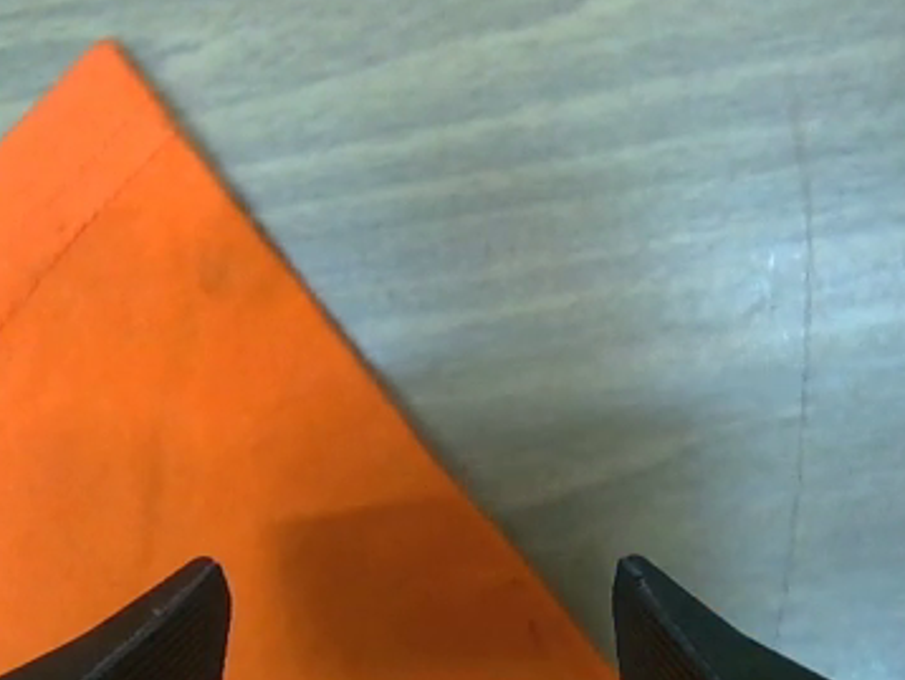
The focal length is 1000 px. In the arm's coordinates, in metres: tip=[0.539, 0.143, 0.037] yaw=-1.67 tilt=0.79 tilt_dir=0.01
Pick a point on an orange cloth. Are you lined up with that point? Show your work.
Orange cloth: pixel (84, 393)
Spot straight below the gripper: (428, 561)
Offset right in the image ≈ -0.058 m
Offset up in the image ≈ 0.028 m
Image right, in the arm's axes = (cos(yaw), sin(yaw)) = (cos(-1.67), sin(-1.67)) = (-0.099, -0.995)
Image up, in the arm's axes = (-sin(yaw), cos(yaw)) = (0.995, -0.099)
Move = offset right · image right + offset up · image up = -0.058 · (-0.099, -0.995) + 0.028 · (0.995, -0.099) = (0.034, 0.055) m
Goal = tip + move = (0.539, 0.143) + (0.034, 0.055) = (0.573, 0.198) m
Length of the move = √(0.034² + 0.055²) = 0.065 m
Lined up (within 0.02 m)? 0.065 ≥ 0.02, so no
